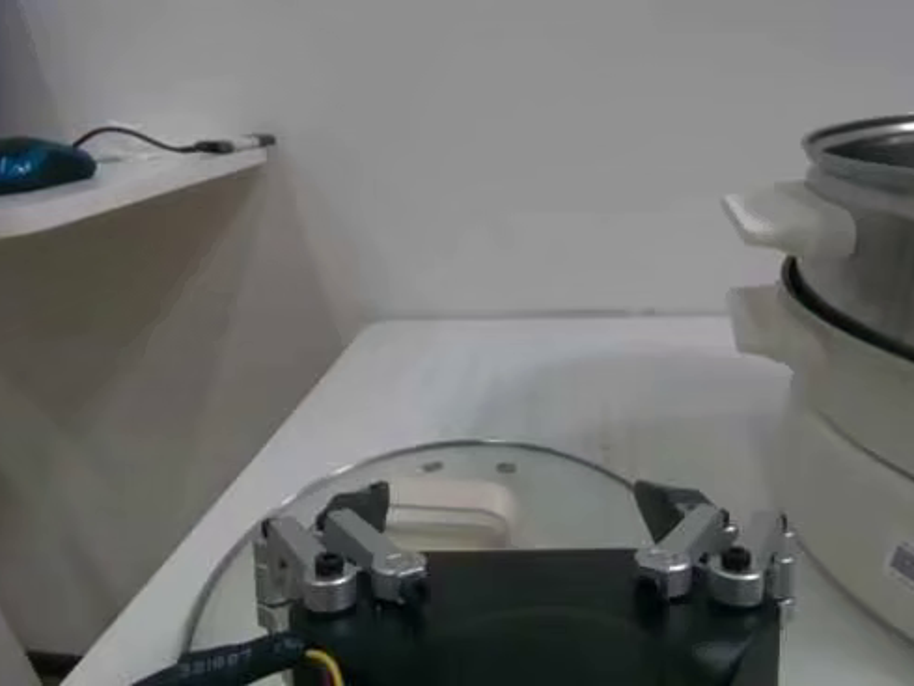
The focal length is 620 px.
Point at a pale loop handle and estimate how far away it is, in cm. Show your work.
Position in the image: (784, 220)
Endpoints: (730, 219), (853, 219)
Size in pixels = 853 − 730 = 123 px
Real size ≈ 5.3 cm
Distance = focal length × real size ÷ size in pixels = 620 × 5.3 ÷ 123 = 26.7 cm
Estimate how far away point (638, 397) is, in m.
0.526
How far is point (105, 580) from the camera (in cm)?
103.8
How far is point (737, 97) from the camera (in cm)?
58.2
